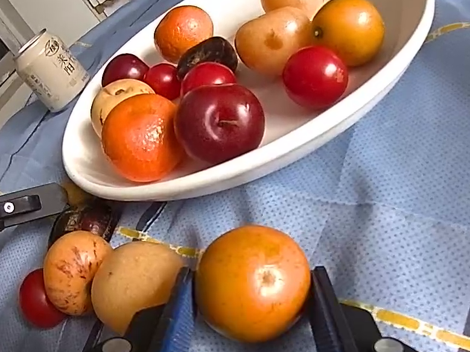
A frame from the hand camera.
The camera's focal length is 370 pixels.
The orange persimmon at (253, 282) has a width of 3.7cm.
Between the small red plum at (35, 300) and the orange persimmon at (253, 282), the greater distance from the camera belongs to the small red plum.
